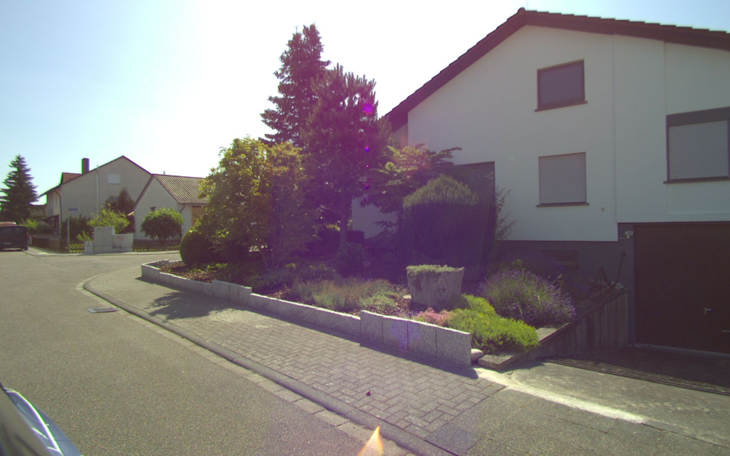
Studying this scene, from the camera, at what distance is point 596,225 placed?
1100 cm

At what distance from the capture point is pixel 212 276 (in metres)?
10.4

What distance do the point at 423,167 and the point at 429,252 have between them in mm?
3482

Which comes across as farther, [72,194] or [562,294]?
[72,194]

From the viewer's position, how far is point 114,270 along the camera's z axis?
1532 centimetres

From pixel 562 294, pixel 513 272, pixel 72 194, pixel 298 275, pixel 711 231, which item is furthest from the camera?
pixel 72 194

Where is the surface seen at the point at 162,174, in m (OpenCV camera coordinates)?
(-19.13, -4.91, 37.97)

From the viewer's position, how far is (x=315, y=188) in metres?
11.1

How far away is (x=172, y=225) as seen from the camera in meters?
29.1

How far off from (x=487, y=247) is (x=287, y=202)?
5126 mm

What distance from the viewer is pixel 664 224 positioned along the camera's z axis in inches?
411

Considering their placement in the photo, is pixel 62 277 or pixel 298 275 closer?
pixel 298 275

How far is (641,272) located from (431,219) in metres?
6.47

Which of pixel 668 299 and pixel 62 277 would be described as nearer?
pixel 668 299

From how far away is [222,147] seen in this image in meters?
10.5

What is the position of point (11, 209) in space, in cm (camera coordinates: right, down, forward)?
(-5695, -292, 6456)

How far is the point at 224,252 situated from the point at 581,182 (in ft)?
34.0

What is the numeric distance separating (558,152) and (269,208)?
8181 millimetres

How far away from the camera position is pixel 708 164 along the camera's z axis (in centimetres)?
970

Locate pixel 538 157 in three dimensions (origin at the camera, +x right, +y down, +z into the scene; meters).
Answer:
(5.06, -2.01, 11.81)

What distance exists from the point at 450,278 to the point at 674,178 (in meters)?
7.69

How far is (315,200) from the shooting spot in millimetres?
12551

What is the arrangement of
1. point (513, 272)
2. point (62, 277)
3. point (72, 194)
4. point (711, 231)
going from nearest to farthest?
point (513, 272) → point (711, 231) → point (62, 277) → point (72, 194)
